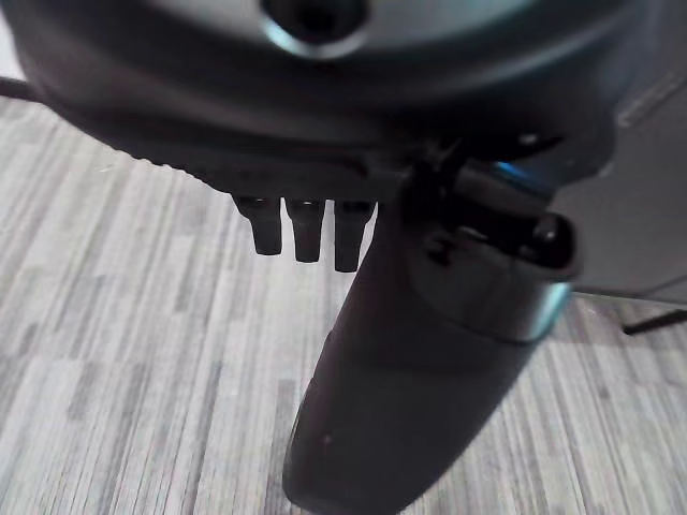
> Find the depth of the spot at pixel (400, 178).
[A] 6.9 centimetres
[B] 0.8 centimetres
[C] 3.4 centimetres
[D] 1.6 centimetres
[A] 6.9 centimetres
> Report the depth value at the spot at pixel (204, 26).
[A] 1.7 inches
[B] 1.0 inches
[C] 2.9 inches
[A] 1.7 inches
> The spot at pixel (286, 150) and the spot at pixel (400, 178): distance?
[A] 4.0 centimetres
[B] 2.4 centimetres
[B] 2.4 centimetres
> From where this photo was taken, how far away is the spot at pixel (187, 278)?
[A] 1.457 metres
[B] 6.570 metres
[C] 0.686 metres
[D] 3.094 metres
[C] 0.686 metres
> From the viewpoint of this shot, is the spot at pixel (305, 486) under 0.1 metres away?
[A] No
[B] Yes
[A] No
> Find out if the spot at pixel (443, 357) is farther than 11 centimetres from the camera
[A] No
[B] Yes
[A] No
